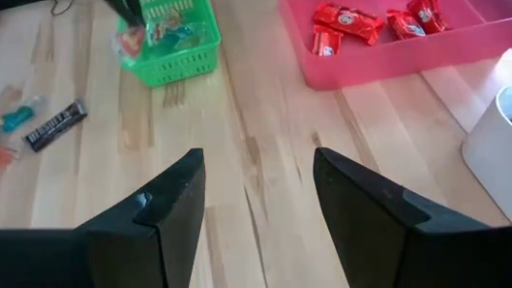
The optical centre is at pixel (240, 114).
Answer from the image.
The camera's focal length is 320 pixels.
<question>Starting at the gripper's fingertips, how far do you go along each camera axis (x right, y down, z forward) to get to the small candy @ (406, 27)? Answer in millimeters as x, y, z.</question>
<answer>190, -118, 263</answer>
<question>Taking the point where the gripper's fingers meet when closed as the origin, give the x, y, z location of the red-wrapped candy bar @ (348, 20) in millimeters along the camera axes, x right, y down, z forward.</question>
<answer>127, -131, 281</answer>
